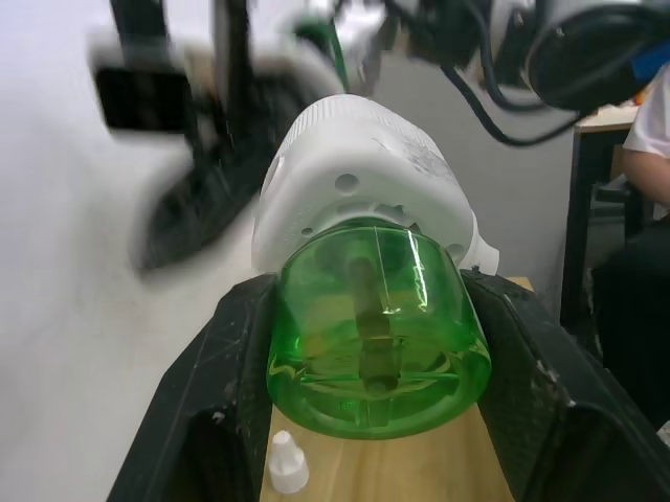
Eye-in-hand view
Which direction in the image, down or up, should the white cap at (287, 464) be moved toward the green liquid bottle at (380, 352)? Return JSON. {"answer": "up"}
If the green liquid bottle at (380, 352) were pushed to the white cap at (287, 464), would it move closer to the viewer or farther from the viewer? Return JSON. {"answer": "farther"}
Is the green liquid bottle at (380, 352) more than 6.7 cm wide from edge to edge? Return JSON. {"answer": false}
